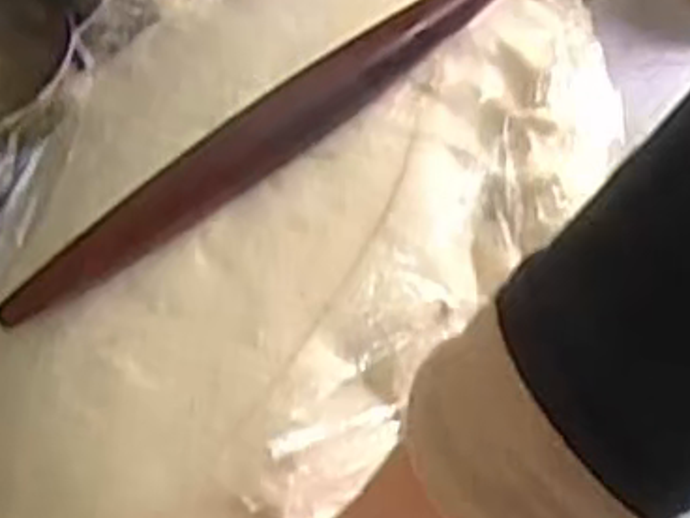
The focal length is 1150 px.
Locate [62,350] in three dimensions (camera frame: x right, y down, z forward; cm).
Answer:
(-13.6, 4.5, 57.0)

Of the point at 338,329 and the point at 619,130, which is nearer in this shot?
the point at 338,329

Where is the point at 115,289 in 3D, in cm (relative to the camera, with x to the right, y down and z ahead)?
(-11.3, 1.6, 58.2)

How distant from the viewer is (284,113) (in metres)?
0.601

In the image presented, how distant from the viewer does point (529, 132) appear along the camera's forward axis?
61.6cm

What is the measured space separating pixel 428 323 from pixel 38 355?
0.626 feet

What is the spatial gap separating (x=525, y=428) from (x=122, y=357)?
260 mm

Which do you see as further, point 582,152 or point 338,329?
point 582,152

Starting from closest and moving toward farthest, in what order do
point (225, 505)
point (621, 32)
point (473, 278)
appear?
point (225, 505) < point (473, 278) < point (621, 32)

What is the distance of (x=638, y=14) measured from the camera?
0.758 m

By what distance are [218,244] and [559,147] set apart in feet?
0.621

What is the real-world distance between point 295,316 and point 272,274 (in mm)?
27

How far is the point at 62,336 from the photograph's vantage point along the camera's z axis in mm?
573

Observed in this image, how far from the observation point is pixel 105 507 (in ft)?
1.740

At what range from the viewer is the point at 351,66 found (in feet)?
2.003

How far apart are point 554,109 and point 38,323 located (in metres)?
0.295

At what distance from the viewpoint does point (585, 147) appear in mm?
631

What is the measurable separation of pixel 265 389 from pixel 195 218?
0.104m

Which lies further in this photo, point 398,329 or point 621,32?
point 621,32

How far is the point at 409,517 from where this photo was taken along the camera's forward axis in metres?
0.412

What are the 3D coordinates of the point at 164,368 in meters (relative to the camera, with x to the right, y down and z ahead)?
(-0.087, 0.053, 0.559)

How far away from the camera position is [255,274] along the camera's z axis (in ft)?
1.893

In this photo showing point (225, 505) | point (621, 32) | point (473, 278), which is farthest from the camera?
point (621, 32)
